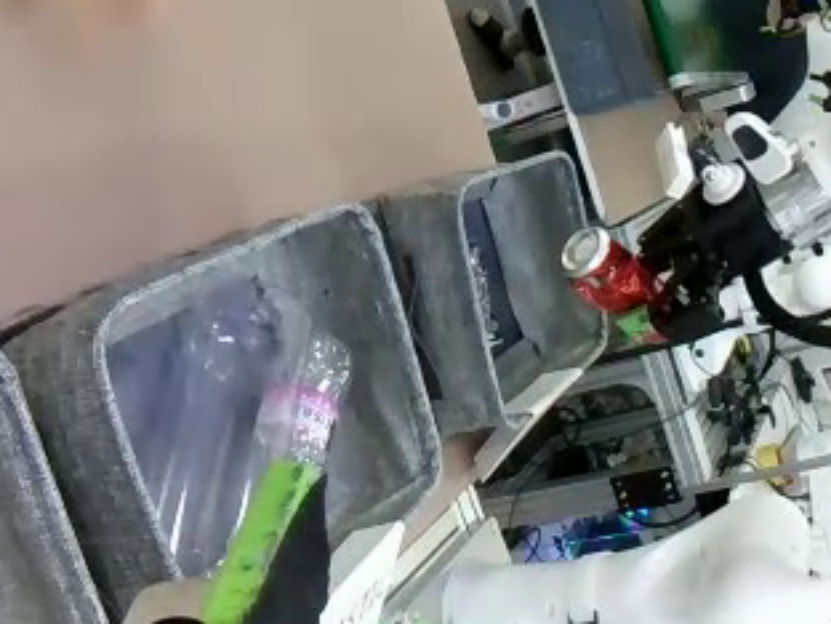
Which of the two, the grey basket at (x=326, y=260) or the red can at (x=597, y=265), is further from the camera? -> red can
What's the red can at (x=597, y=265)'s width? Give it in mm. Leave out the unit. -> 56
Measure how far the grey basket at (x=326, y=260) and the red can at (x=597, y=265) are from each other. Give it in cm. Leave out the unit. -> 25.2
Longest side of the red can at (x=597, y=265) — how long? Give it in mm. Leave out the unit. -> 87
